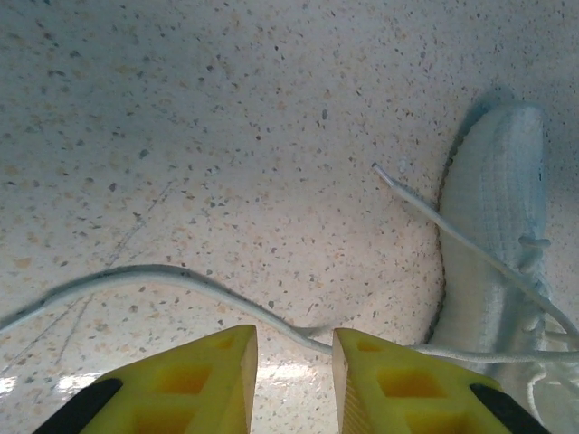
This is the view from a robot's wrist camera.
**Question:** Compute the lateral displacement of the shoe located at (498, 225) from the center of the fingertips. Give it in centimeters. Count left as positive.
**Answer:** -12.3

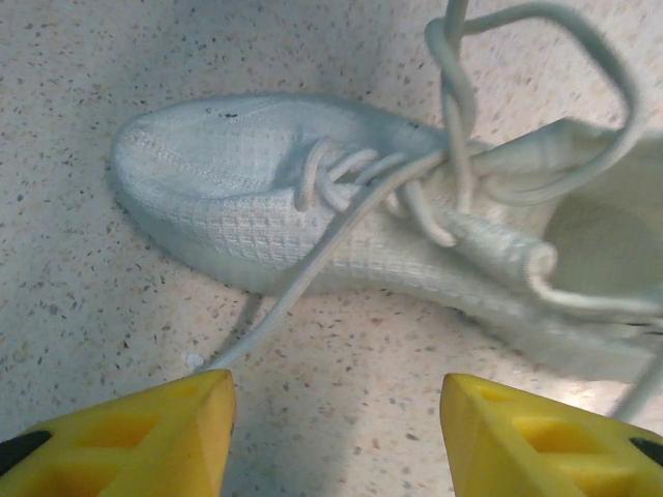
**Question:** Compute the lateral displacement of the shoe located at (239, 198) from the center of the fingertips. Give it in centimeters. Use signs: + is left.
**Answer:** 3.6

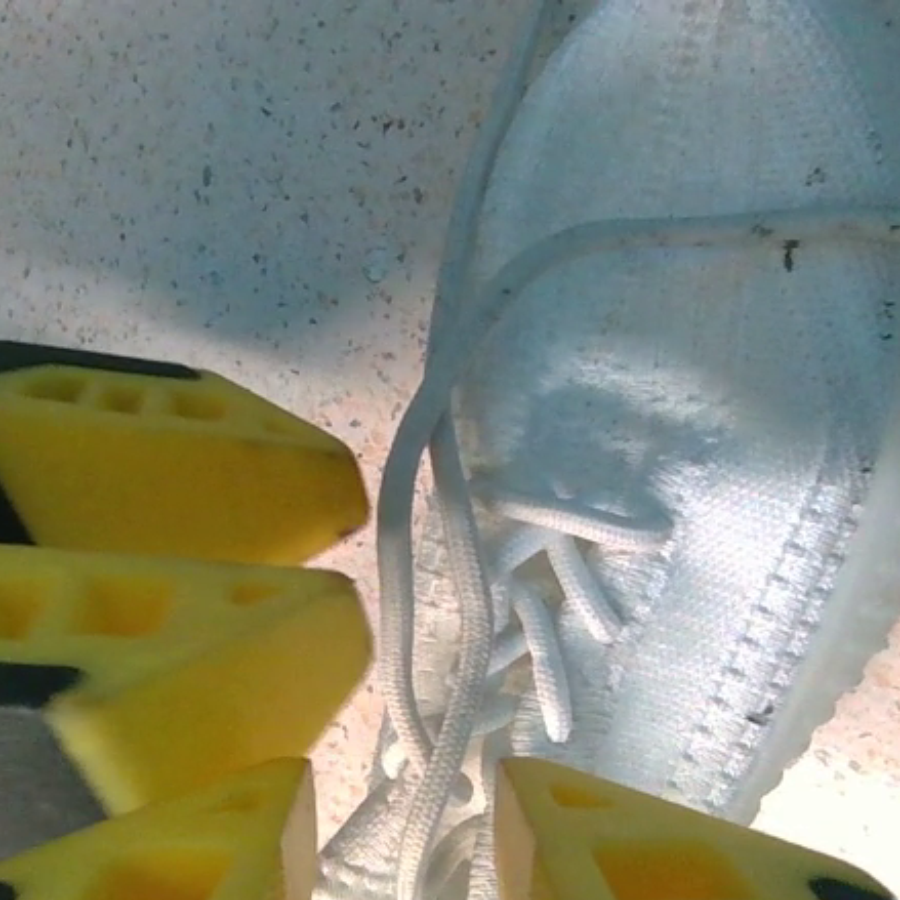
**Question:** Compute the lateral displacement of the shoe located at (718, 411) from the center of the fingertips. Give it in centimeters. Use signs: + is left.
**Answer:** -5.3

